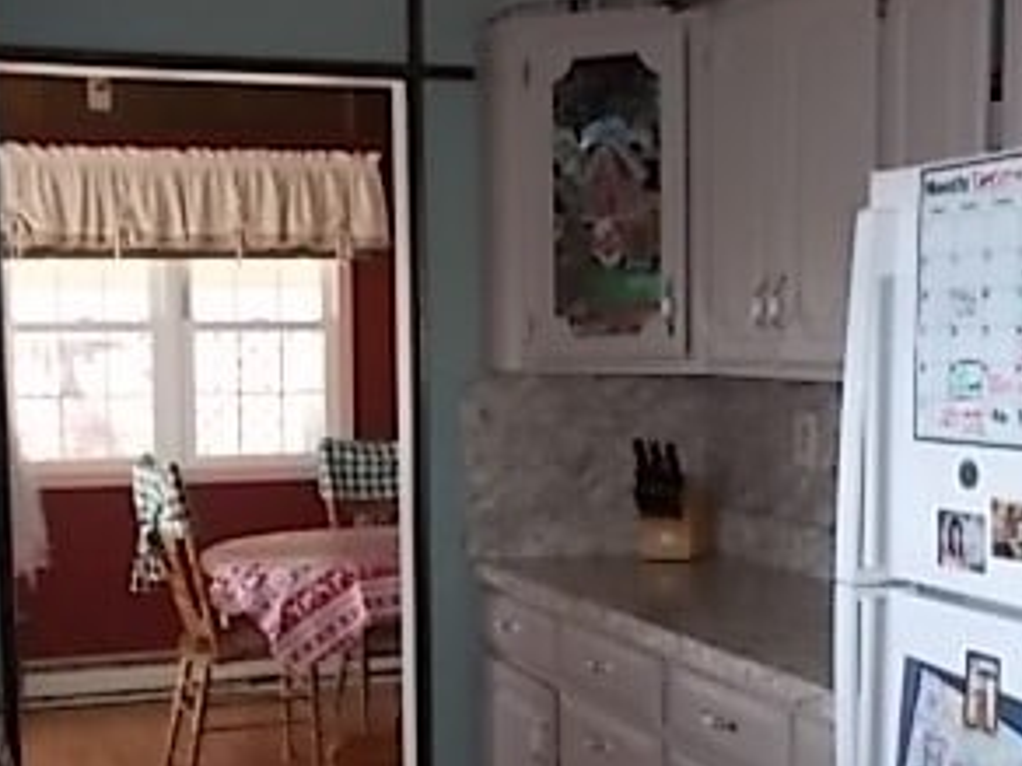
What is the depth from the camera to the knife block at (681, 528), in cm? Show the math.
Edges: (637, 526), (710, 526)
Actual size across the line of sight ≈ 17.6 cm
Size in pixels = 710 - 637 = 73 px
Focal length ≈ 1690 px
Distance from the camera = focal length * actual size / size in pixels = 1690 * 17.6 / 73 = 407.5 cm
